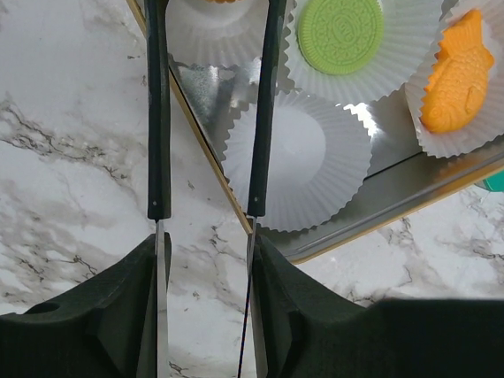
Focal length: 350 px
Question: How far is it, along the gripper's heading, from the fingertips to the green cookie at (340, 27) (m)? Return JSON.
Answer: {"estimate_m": 0.099}

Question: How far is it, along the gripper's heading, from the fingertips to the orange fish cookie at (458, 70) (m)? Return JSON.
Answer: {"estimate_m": 0.090}

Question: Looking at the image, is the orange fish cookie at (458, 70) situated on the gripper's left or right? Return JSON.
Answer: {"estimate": "right"}

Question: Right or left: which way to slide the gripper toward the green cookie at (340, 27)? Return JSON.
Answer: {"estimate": "right"}

